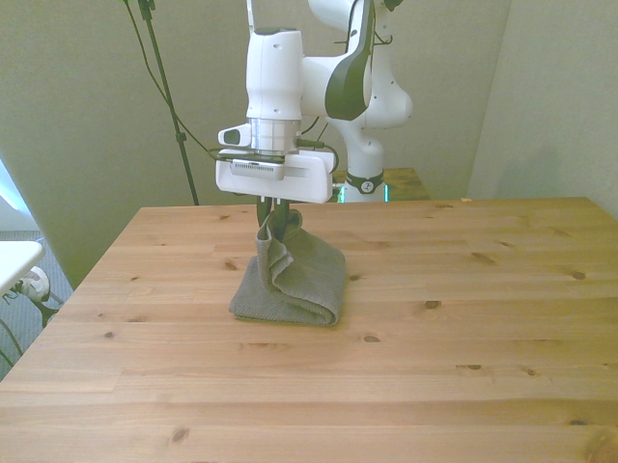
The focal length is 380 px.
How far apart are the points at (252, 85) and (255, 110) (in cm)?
3.5
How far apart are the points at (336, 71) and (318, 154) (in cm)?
13.1
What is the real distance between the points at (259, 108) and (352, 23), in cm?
24.4
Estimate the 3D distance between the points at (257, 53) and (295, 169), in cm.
17.5
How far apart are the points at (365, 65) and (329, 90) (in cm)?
7.1
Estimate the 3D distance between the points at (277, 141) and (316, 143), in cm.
6.1
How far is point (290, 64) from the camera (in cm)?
54.5
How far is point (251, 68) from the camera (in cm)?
55.1
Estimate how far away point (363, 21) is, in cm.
63.7
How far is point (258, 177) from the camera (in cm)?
62.5
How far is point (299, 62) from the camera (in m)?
0.559
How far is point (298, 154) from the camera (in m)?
0.591
